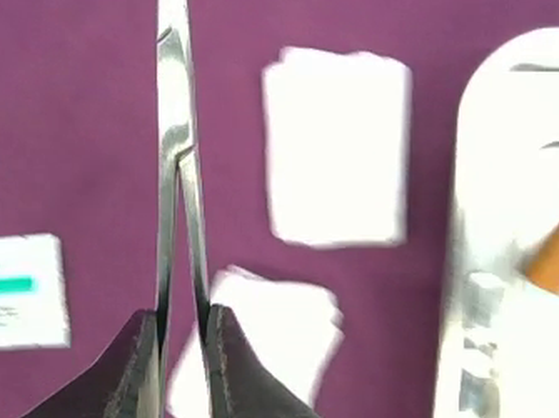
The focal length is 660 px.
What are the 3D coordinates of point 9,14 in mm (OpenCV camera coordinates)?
(-114, -83, 271)

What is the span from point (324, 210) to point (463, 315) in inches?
2.80

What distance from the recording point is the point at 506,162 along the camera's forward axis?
267 mm

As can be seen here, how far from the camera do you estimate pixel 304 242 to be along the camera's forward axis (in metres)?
0.27

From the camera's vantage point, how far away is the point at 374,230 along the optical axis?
25.8cm

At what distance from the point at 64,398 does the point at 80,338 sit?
0.20 m

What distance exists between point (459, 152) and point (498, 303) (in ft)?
0.20

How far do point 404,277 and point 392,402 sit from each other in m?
0.05

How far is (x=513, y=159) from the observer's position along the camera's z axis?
267 mm

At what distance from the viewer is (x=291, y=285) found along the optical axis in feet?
0.88

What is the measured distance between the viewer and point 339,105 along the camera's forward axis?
0.26 metres

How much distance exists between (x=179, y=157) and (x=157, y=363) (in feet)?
0.14

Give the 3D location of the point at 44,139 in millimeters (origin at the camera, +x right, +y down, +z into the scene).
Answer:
(-101, -30, 274)

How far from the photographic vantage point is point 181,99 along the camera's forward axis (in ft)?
0.45

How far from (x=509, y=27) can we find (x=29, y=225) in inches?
8.32

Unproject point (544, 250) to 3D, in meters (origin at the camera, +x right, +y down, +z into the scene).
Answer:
(0.102, 0.016, 0.266)

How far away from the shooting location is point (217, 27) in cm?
27.0

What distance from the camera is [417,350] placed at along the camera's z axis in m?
0.28
